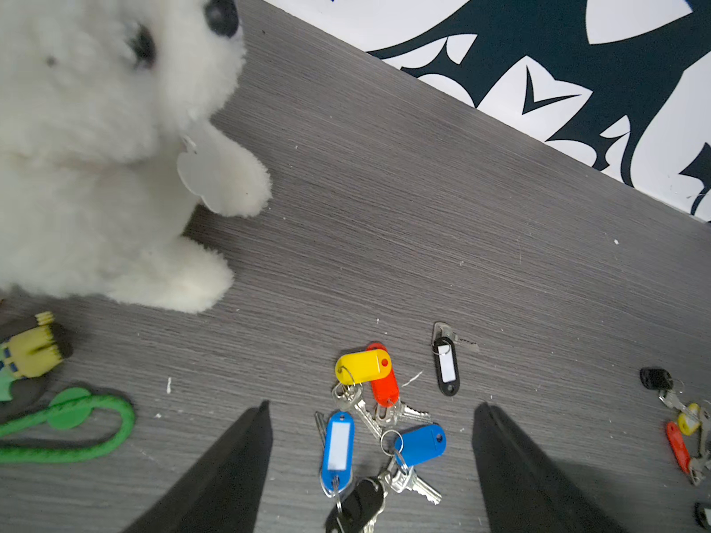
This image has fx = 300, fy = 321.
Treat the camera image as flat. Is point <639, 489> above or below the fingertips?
below

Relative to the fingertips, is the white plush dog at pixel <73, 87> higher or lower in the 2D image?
higher

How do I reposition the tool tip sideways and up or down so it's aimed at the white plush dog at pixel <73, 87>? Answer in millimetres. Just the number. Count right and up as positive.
(-85, 90)

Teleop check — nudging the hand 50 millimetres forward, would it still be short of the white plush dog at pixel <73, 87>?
no

